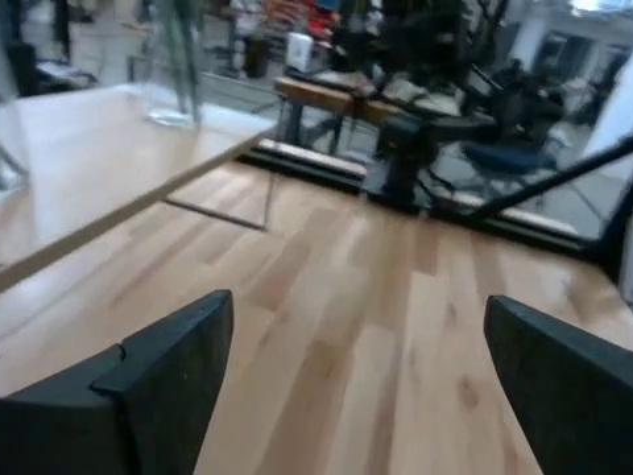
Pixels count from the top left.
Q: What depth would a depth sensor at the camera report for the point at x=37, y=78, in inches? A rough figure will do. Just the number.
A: 124
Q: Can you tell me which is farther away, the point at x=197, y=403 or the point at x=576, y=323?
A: point at x=576, y=323
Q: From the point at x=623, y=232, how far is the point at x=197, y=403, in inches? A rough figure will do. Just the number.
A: 31
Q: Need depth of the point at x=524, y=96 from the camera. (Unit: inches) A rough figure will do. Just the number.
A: 71
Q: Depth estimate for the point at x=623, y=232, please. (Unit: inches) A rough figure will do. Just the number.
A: 27
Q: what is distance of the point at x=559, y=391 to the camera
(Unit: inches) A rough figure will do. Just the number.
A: 3
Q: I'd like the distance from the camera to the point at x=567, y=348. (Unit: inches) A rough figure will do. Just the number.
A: 3
